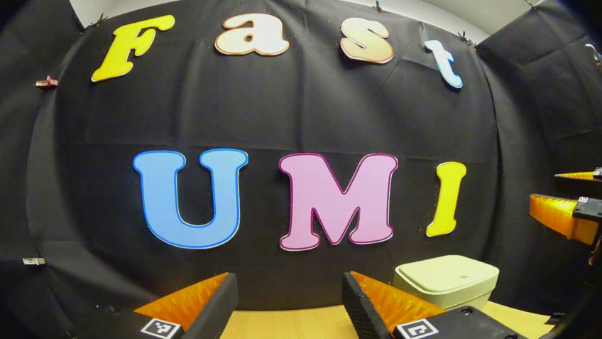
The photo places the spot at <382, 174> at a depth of 0.624 metres.
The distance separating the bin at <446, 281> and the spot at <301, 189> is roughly 0.436 metres.
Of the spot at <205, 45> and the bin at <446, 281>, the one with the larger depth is the spot at <205, 45>.
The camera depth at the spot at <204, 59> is 0.569 metres.
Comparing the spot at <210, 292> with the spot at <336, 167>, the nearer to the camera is the spot at <210, 292>.
